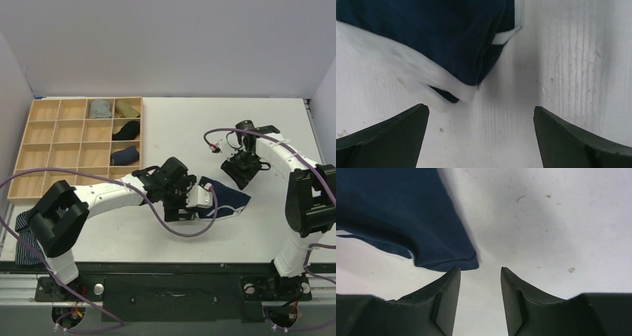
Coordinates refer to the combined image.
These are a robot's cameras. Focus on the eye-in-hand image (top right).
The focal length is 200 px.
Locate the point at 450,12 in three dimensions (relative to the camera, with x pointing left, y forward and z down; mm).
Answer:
(27, 160, -57)

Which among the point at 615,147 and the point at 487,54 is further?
the point at 487,54

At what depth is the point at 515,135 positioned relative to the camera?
19.4 centimetres

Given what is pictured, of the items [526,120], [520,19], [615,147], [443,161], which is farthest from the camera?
[443,161]

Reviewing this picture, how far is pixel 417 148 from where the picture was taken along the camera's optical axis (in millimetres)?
130

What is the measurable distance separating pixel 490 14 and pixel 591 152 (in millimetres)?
119

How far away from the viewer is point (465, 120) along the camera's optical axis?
7.89 inches

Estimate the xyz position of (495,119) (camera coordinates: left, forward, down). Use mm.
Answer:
(-11, 194, 35)

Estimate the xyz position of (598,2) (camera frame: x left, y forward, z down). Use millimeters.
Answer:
(-90, 153, -64)

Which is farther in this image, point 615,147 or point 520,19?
point 520,19

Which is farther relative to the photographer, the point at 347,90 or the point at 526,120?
the point at 347,90

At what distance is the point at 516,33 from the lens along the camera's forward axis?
6.70 inches

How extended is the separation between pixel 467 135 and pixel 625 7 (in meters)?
0.177

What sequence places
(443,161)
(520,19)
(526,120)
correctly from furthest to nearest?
1. (443,161)
2. (526,120)
3. (520,19)

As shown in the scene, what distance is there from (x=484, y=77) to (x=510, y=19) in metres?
0.055

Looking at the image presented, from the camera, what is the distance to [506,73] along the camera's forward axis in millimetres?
181

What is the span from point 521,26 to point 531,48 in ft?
0.070

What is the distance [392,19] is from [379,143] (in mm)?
124

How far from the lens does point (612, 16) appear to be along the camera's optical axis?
0.154 meters

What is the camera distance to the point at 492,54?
17.3 centimetres

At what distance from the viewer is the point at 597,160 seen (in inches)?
2.42

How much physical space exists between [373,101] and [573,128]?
7.99 inches

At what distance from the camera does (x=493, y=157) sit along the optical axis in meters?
0.205
